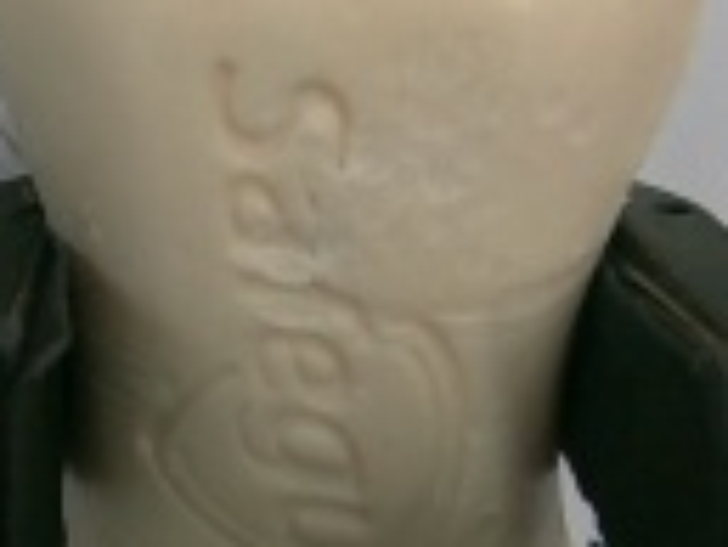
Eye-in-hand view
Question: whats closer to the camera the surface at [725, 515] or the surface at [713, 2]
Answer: the surface at [725, 515]

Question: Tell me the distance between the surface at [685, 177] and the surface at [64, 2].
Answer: 7.0 inches

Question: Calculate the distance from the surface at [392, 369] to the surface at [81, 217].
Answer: 0.9 inches

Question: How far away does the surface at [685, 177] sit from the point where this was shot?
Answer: 9.2 inches

